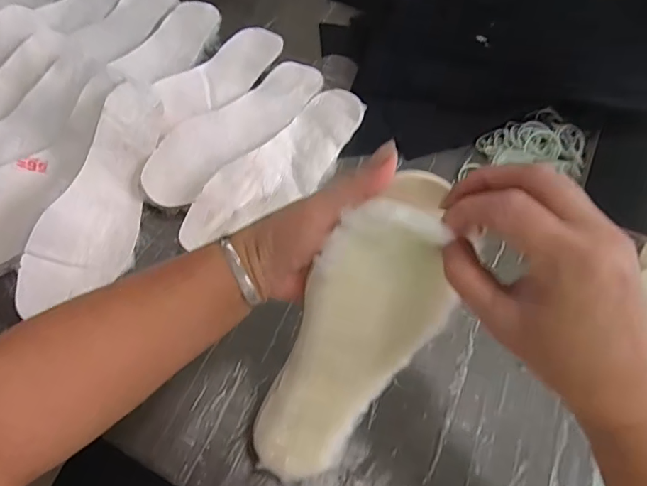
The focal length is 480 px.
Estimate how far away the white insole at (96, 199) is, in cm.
49.1
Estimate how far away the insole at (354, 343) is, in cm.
32.9
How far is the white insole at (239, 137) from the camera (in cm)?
55.3
